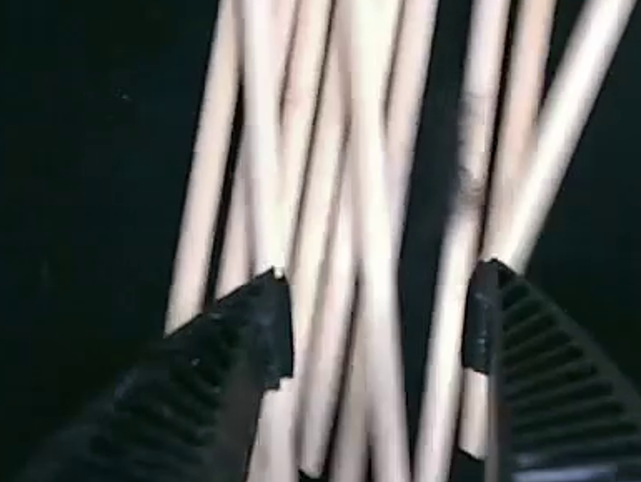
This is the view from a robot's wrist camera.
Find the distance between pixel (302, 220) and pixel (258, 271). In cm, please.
Approx. 1.3 centimetres
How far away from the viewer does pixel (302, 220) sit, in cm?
Approx. 14.9 centimetres
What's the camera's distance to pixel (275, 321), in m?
Approx. 0.127 metres
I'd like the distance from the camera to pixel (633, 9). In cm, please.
Approx. 13.7 centimetres
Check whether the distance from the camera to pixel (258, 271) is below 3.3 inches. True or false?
False
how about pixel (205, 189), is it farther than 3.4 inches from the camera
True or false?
True
